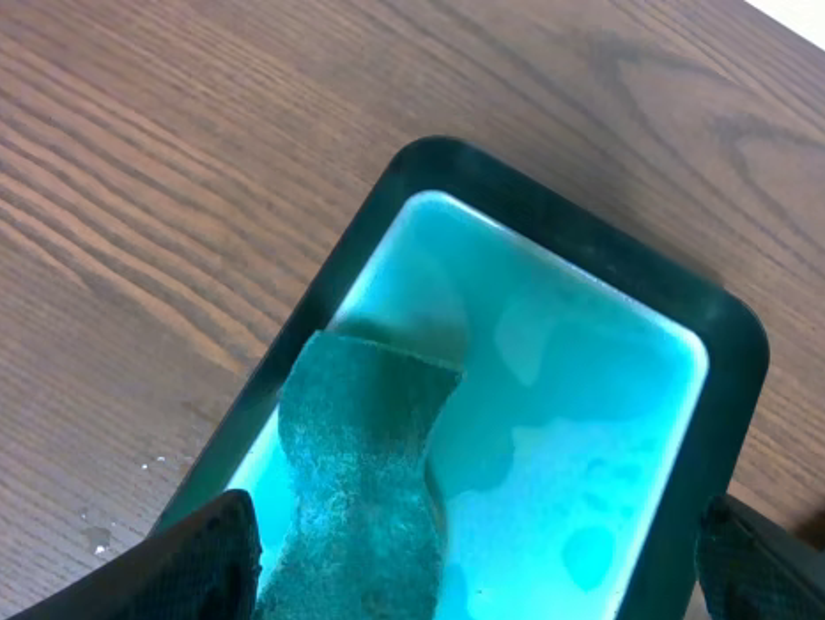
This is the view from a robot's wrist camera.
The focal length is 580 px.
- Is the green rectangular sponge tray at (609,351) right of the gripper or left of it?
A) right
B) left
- A)
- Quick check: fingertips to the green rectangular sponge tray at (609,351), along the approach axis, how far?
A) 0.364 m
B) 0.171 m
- B)
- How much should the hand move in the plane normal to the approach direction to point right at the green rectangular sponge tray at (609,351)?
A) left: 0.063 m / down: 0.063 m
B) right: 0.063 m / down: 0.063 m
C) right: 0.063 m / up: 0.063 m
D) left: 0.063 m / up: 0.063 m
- B)
